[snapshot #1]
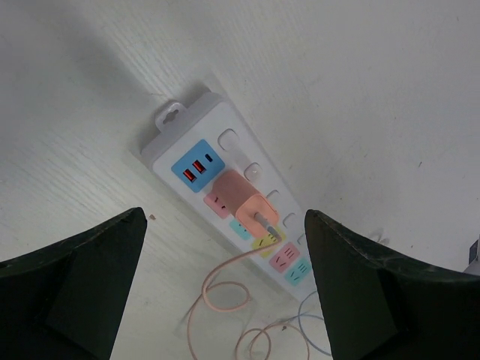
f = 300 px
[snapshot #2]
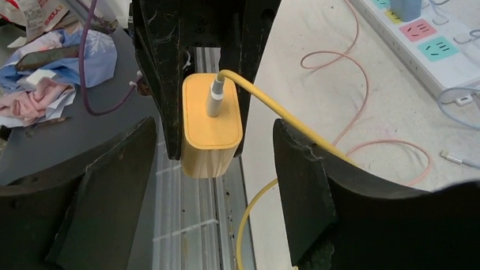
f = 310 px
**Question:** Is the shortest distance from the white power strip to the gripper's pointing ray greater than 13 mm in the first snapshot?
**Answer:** yes

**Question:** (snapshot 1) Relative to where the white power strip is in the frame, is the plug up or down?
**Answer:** down

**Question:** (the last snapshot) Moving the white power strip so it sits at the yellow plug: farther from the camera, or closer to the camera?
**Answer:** closer

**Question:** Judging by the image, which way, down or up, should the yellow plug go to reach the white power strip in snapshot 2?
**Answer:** up

